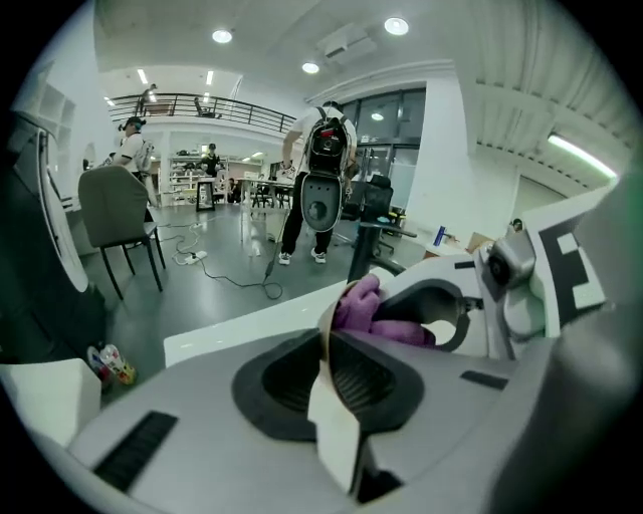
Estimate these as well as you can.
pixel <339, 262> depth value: 162.2 centimetres
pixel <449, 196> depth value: 255.3 centimetres
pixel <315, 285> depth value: 116.2 centimetres
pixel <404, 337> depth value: 9.6 centimetres
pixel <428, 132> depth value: 250.2 centimetres
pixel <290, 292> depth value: 102.4 centimetres
